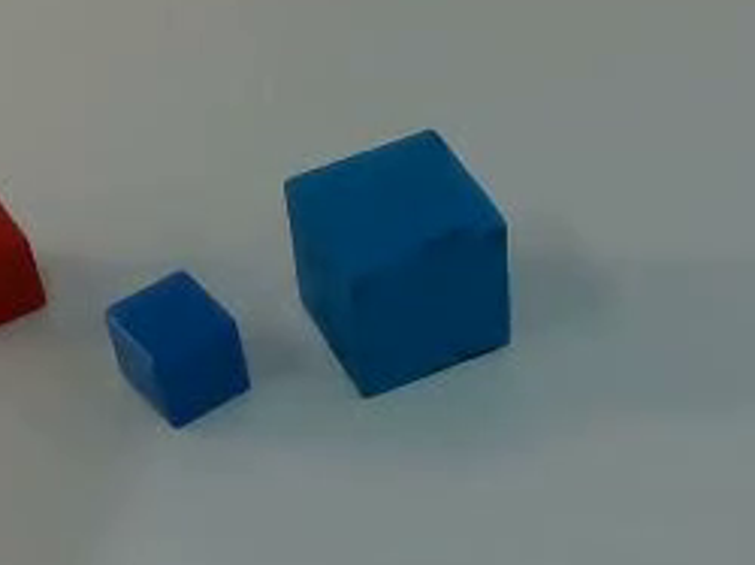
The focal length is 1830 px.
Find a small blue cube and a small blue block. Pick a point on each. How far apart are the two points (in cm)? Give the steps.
Small blue cube: pixel (394, 231), depth ≈ 51.9 cm
Small blue block: pixel (173, 336), depth ≈ 52.9 cm
Gap across the image ≈ 7.0 cm
Depth gap = 52.9 − 51.9 = 1.0 cm
Distance = √(gap across the image² + depth gap²) = √(7.0² + 1.0²) = 7.1 cm
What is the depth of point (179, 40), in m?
0.67
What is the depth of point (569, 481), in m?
0.52
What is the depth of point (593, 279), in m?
0.57
